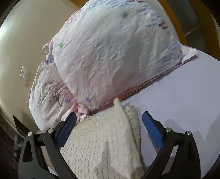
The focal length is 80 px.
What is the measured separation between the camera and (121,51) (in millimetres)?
179

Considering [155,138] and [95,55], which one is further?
[95,55]

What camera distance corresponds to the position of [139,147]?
0.428 ft

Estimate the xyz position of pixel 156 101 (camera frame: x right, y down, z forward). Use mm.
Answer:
(113, 26, 182)

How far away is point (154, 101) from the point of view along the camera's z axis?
185mm

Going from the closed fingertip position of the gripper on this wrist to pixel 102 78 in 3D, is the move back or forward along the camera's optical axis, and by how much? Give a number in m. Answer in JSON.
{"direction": "forward", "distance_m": 0.093}

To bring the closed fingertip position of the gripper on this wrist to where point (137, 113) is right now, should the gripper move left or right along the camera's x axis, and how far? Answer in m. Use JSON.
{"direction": "right", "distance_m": 0.067}

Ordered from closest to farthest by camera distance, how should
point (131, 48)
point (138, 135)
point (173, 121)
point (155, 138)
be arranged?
point (155, 138) < point (173, 121) < point (138, 135) < point (131, 48)

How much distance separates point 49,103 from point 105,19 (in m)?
0.395

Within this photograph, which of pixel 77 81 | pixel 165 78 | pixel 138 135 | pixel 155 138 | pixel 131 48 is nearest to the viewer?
pixel 155 138

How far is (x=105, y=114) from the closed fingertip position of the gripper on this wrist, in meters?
0.129

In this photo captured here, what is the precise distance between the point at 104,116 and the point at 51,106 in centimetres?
26.7

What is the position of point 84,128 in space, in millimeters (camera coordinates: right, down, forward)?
(-91, 137, 274)

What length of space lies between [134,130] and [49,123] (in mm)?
437

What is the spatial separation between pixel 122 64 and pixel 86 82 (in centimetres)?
11.6

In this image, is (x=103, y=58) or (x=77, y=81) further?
(x=77, y=81)

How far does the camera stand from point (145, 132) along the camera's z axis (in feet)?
0.485

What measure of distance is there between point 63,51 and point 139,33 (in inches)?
8.90

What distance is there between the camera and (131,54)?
0.592 ft

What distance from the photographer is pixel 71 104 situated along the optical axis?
13.22 inches

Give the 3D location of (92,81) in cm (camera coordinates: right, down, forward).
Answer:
(-4.8, -2.5, 23.3)

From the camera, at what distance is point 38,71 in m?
0.298

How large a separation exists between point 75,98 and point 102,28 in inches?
11.56

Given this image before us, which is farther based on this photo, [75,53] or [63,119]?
[63,119]

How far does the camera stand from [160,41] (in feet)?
0.504

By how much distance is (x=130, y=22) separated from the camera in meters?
0.141

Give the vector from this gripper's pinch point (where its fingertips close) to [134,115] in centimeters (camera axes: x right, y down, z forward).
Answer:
(5.6, 2.2, 5.5)
